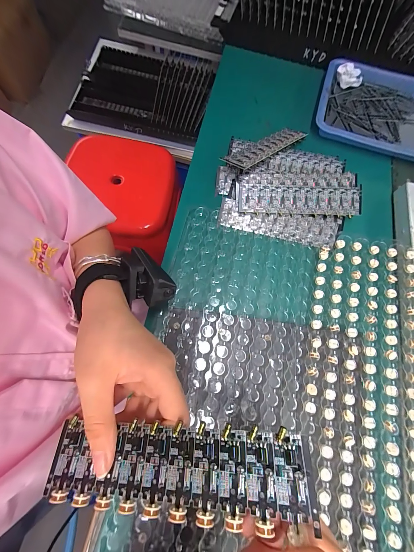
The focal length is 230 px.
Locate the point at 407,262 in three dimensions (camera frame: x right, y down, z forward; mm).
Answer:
(246, -16, 286)

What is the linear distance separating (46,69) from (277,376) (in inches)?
69.74

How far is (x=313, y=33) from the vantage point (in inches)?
17.66

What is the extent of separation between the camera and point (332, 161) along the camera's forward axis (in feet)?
1.114

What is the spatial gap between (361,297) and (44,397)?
349 millimetres

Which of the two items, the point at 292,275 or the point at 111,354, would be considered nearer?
the point at 111,354

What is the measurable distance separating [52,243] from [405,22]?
2.113 ft

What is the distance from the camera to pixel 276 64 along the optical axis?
1.458 feet

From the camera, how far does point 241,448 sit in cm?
13.9

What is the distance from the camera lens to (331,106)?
1.334 feet

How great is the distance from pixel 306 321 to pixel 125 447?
0.706ft

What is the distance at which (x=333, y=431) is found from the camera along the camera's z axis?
0.785ft

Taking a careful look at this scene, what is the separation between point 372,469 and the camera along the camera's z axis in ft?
0.751

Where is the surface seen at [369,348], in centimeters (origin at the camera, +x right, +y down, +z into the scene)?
(18.3, 8.2, 26.3)

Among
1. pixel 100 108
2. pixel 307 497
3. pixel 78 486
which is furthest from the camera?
pixel 100 108

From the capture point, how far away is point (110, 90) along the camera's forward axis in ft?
2.566

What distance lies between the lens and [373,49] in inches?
16.44

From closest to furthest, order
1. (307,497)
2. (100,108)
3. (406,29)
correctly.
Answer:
(307,497), (406,29), (100,108)

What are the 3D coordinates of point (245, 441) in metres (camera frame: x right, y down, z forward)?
(0.023, 0.099, 0.140)

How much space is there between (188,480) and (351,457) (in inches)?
7.57

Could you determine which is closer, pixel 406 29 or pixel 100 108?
pixel 406 29

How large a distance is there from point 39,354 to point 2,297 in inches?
2.57

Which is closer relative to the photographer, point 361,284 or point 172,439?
point 172,439
